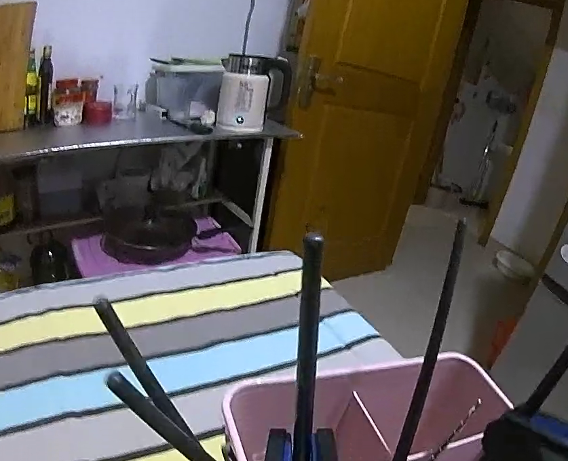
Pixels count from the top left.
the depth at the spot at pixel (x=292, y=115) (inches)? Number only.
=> 55.3
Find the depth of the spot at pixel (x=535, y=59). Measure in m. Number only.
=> 2.709
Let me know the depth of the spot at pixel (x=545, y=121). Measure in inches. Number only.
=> 93.2
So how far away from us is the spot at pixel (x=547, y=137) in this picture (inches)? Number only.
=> 93.4
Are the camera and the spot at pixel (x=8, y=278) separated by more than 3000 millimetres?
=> no
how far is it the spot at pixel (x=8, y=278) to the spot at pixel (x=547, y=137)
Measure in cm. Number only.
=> 303.7
